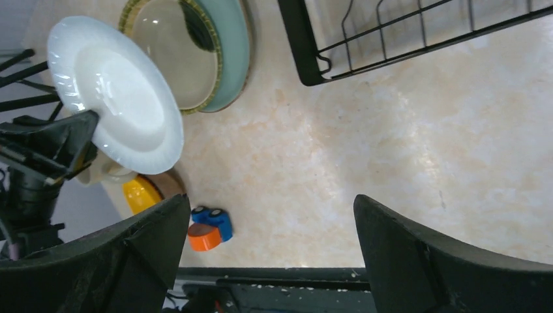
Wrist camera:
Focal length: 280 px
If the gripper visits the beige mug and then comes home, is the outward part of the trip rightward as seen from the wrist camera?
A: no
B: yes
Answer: A
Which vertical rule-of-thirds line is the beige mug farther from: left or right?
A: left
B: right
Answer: B
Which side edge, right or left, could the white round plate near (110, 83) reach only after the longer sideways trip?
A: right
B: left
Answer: A
